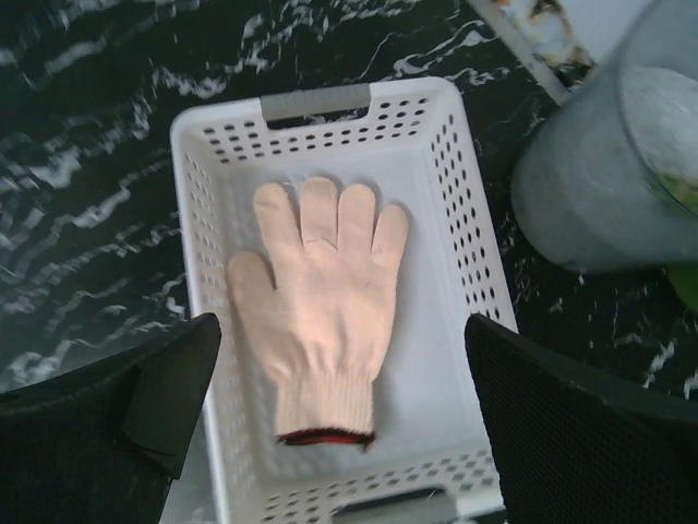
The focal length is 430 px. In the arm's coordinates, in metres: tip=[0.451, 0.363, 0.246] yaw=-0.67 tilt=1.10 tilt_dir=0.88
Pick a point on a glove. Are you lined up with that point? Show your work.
Glove: pixel (319, 328)
Going straight down, the gripper lands at: (334, 349)
Gap right in the picture ≈ -0.013 m
Gap up in the picture ≈ 0.016 m
Picture right, in the arm's axes = (cos(yaw), sin(yaw)) = (cos(-0.67), sin(-0.67)) = (0.784, -0.621)
Picture up, in the arm's axes = (-sin(yaw), cos(yaw)) = (0.621, 0.784)
Move = gap right × picture right + gap up × picture up = -0.013 × (0.784, -0.621) + 0.016 × (0.621, 0.784) = (0.000, 0.021) m
Goal = tip + move = (0.451, 0.363) + (0.000, 0.021) = (0.451, 0.384) m
Length of the move = √(0.000² + 0.021²) = 0.021 m
Lined up (within 0.02 m)? 0.021 ≥ 0.02, so no
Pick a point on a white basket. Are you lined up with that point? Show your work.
White basket: pixel (410, 147)
Going straight down, the gripper lands at: (334, 349)
Gap right in the picture ≈ 0.065 m
Gap up in the picture ≈ 0.179 m
Picture right, in the arm's axes = (cos(yaw), sin(yaw)) = (cos(-0.67), sin(-0.67)) = (0.784, -0.621)
Picture up, in the arm's axes = (-sin(yaw), cos(yaw)) = (0.621, 0.784)
Move = gap right × picture right + gap up × picture up = 0.065 × (0.784, -0.621) + 0.179 × (0.621, 0.784) = (0.162, 0.100) m
Goal = tip + move = (0.451, 0.363) + (0.162, 0.100) = (0.613, 0.463) m
Length of the move = √(0.162² + 0.100²) = 0.190 m
Lined up (within 0.02 m)? 0.190 ≥ 0.02, so no
